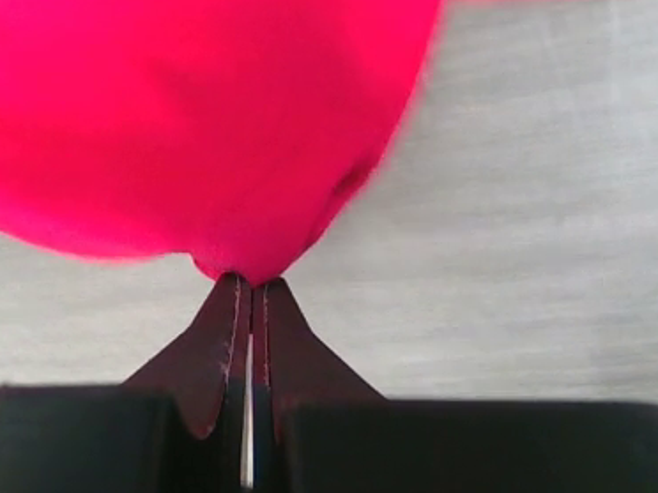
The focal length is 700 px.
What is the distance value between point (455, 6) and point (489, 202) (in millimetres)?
52

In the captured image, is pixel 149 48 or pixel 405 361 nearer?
pixel 149 48

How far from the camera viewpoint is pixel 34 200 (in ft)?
0.644

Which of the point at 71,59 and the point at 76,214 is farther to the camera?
the point at 76,214

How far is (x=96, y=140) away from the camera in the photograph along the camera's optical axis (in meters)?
0.186

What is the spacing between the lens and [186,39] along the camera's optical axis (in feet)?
0.563

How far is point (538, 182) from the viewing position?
18.6 centimetres

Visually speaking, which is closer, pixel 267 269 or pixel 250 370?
pixel 250 370

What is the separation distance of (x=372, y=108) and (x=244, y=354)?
9.4 centimetres

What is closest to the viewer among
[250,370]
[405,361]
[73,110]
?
[250,370]

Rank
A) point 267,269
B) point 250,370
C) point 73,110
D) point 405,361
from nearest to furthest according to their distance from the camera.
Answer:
point 250,370
point 267,269
point 73,110
point 405,361

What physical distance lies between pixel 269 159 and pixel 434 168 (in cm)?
4.4

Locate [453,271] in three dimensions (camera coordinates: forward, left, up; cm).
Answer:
(19.8, -3.4, -0.7)

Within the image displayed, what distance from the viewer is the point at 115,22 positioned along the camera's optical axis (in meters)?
0.171

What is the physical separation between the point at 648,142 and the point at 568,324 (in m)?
0.054

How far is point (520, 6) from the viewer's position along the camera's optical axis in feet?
0.556

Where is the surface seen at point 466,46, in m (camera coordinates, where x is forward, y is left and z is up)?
(0.175, -0.034, 0.050)

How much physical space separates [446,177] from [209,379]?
0.380ft

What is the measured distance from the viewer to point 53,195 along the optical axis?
0.639 ft

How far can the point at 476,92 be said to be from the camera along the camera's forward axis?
17.9 centimetres

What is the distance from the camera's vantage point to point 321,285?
0.205 metres

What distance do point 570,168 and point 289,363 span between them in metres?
0.116

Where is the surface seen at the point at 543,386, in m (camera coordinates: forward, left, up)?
(0.208, -0.062, -0.040)
